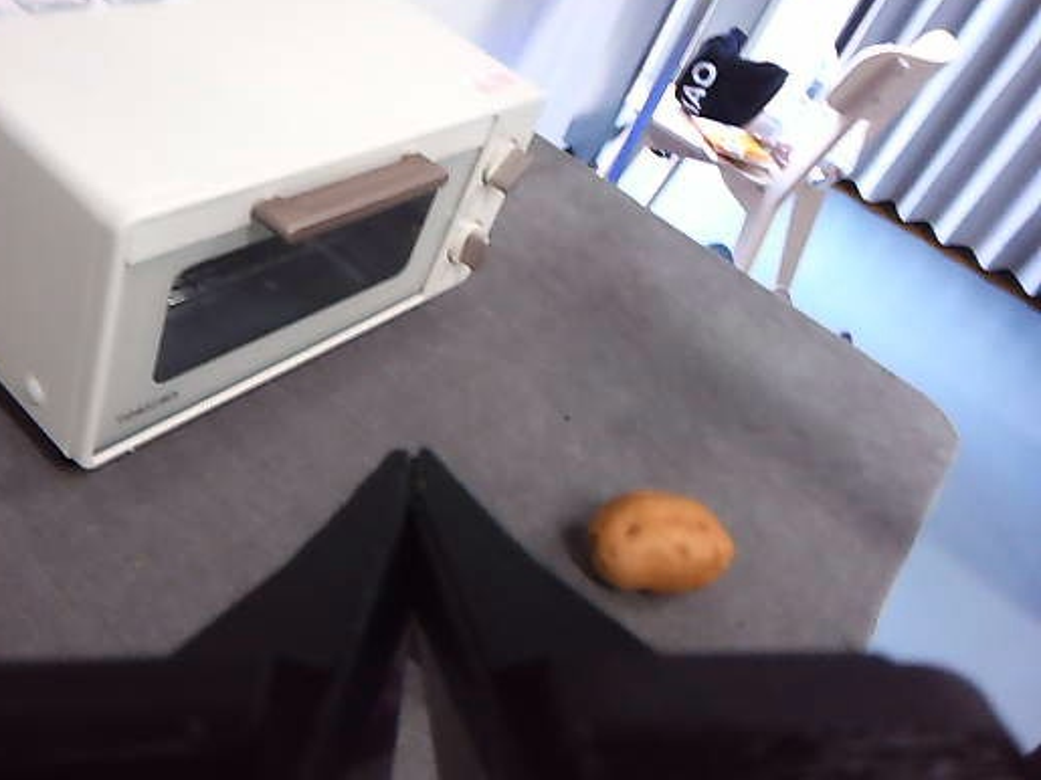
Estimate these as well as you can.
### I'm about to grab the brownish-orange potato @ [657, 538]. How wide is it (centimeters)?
roughly 6.0 centimeters

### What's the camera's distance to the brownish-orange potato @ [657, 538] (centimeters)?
roughly 56.7 centimeters

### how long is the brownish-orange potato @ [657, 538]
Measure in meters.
roughly 0.090 meters

